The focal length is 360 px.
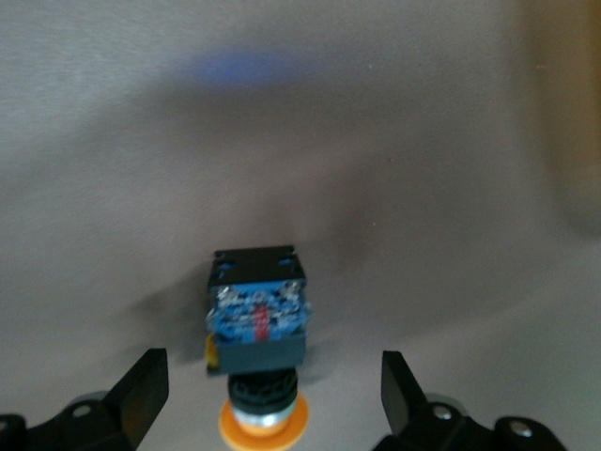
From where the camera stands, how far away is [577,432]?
231 mm

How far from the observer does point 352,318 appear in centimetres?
16.8

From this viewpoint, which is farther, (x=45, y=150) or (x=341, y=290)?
(x=341, y=290)

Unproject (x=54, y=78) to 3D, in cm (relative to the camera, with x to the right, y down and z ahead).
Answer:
(-7.9, -4.7, 11.5)

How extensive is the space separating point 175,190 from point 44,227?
0.160 feet

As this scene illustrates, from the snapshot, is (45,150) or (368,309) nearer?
(45,150)

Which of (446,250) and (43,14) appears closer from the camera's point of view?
(43,14)

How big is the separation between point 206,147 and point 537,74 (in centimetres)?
13.0

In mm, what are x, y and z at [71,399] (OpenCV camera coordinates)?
(-102, 76, 158)

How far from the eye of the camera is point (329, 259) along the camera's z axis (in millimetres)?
155

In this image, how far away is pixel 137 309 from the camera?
5.83 inches

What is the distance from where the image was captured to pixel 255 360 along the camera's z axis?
5.04 inches

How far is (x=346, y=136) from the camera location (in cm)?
13.8

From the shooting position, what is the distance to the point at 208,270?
147 mm

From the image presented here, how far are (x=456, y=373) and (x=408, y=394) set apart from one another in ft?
0.310

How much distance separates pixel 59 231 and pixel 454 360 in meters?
0.191

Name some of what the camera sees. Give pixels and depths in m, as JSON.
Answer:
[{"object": "yellow-capped button", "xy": [259, 316], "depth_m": 0.125}]

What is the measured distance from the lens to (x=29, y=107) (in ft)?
0.381
